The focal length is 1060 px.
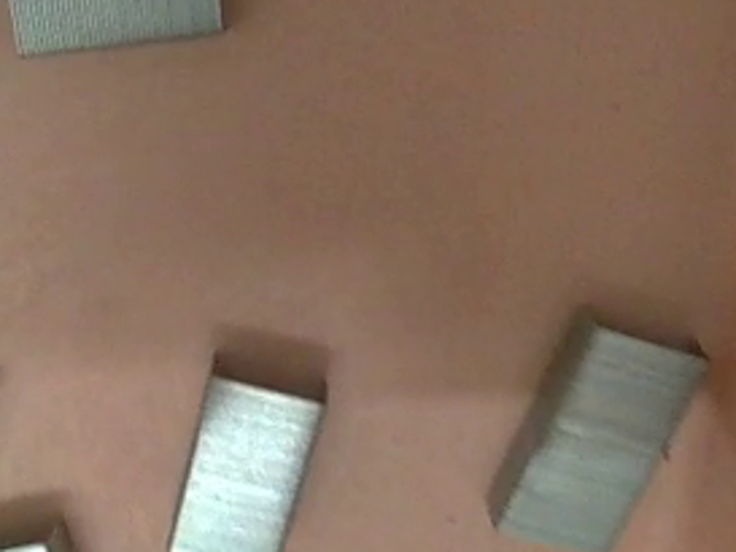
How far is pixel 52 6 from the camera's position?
3.65 inches

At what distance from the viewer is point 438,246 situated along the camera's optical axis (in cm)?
11.0

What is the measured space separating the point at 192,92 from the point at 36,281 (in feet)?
0.089

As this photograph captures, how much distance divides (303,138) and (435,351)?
0.027 meters

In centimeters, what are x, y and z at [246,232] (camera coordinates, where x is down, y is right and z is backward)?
(-0.4, -1.3, -10.8)

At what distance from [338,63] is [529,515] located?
5.2cm

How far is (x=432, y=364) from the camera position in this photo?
115mm

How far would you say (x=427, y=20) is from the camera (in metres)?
0.101

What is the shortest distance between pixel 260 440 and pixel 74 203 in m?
0.032

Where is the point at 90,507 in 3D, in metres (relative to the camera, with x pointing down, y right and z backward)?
(0.027, -0.032, -0.121)

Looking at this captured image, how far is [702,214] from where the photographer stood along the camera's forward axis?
0.109m

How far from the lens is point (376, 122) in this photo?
0.104 meters

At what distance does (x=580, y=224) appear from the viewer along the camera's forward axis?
0.358 ft

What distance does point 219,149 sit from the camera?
4.12 inches

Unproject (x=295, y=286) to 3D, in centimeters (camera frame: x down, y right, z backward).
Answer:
(0.1, -0.8, -11.1)

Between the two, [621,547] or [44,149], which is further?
[621,547]

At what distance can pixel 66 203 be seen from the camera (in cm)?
10.6

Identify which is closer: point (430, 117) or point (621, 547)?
point (430, 117)
